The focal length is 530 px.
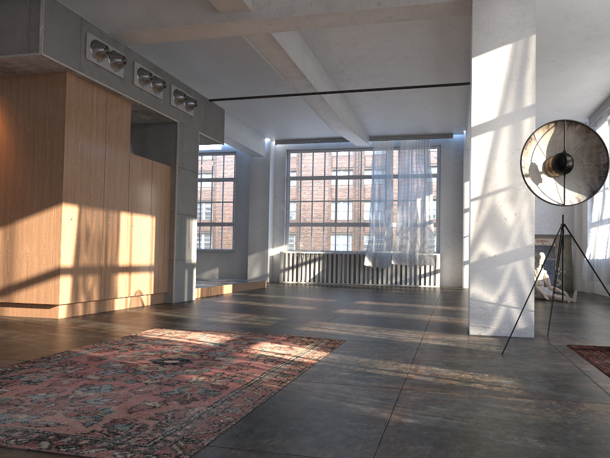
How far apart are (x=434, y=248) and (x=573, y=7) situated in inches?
309

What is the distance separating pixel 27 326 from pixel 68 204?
1.43 metres

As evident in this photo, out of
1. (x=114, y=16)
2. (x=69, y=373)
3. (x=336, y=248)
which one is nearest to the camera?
(x=69, y=373)

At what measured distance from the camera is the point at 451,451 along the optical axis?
198 centimetres

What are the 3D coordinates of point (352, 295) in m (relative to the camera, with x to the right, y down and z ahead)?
(0.48, 1.05, 10.06)

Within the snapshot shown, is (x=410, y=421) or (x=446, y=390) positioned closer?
(x=410, y=421)

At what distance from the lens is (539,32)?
7.51m

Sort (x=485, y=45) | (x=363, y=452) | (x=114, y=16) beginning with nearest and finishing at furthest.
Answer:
(x=363, y=452), (x=485, y=45), (x=114, y=16)

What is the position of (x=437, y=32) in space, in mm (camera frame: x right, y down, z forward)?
(1577, -2983, 7571)

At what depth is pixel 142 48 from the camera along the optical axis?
832 centimetres

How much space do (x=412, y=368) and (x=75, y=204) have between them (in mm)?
4378

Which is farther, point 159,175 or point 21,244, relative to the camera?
point 159,175

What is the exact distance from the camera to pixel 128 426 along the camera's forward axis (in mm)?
2190

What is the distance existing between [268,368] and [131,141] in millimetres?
5927

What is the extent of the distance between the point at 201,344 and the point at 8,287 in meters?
3.10

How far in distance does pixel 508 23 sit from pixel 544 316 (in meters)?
3.71

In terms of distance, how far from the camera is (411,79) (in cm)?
955

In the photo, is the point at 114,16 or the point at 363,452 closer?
the point at 363,452

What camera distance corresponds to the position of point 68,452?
1895mm

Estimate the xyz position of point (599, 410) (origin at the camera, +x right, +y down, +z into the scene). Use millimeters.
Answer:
(1322, 825, 2561)

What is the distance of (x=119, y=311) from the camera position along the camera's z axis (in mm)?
6581

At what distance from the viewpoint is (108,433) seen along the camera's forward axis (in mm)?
2106

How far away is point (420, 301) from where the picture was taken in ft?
29.3
